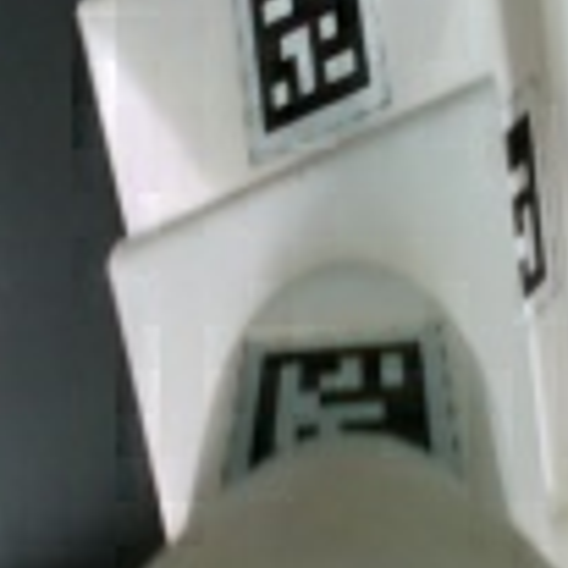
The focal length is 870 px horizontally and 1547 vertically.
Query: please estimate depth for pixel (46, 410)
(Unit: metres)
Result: 0.201 metres
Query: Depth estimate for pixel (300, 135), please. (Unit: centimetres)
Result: 15.8 centimetres
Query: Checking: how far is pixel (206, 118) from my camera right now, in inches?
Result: 6.5 inches
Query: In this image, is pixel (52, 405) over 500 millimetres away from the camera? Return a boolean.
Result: false
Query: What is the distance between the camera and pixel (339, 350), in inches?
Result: 4.4 inches
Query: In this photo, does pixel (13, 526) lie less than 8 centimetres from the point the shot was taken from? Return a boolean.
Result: false
